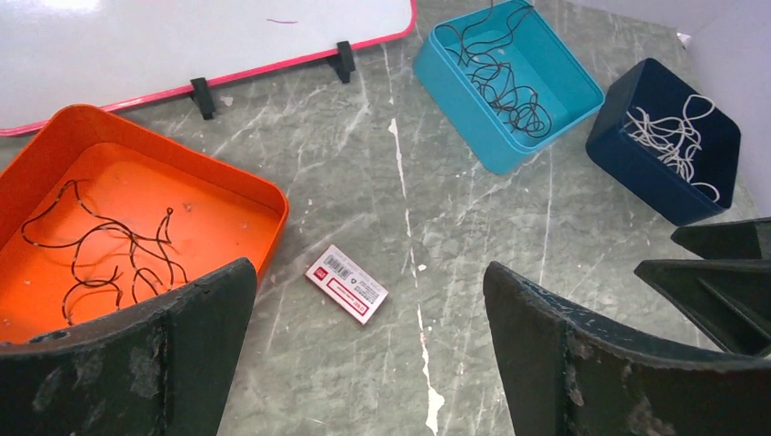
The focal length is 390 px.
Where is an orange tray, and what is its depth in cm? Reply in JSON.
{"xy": [140, 174], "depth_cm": 34.2}
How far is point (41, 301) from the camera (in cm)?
28.8
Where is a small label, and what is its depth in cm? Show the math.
Location: (335, 274)
Edges: (318, 259), (376, 308)
Apparent size = √((376 - 318)² + (308 - 259)²) = 76 px
Physical size ≈ 6.7 cm
Distance from the camera = focal length · physical size / apparent size = 390 · 6.7 / 76 = 34.4 cm
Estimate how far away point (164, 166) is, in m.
0.35
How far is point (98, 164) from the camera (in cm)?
33.3
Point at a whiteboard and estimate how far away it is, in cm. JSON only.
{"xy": [108, 54], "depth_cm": 32.5}
